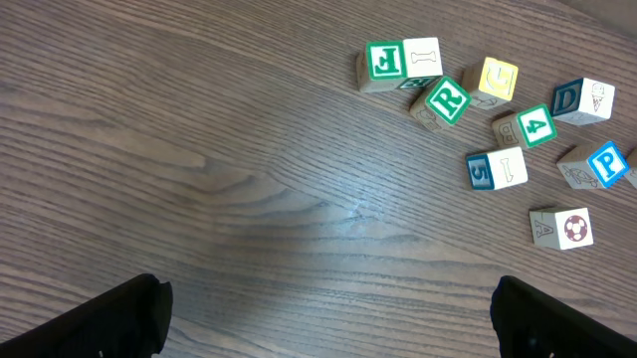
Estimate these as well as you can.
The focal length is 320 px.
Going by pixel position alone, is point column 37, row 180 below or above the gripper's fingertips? above
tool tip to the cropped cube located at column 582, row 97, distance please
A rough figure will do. 30cm
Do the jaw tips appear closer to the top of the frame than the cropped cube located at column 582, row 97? no
